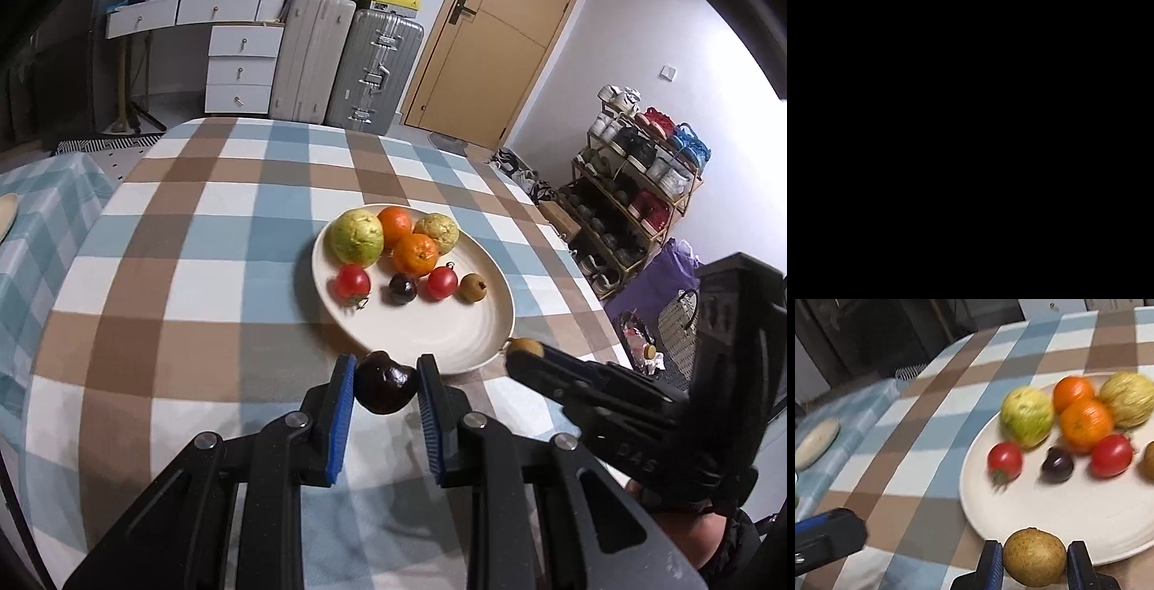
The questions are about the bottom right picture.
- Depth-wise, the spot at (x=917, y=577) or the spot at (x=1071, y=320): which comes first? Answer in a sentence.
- That would be the spot at (x=917, y=577).
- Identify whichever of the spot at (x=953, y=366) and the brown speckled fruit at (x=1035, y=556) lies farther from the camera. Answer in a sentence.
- It would be the spot at (x=953, y=366).
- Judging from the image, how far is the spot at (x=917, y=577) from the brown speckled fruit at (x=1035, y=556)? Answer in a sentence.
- It's about 0.16 m.
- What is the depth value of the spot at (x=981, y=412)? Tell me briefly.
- 0.37 m from the camera.
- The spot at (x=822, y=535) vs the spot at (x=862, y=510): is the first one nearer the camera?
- Yes.
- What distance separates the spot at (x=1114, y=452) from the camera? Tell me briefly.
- Somewhere near 0.21 m.
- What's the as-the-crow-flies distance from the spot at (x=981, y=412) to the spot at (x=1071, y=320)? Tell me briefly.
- Best guess: 0.25 m.
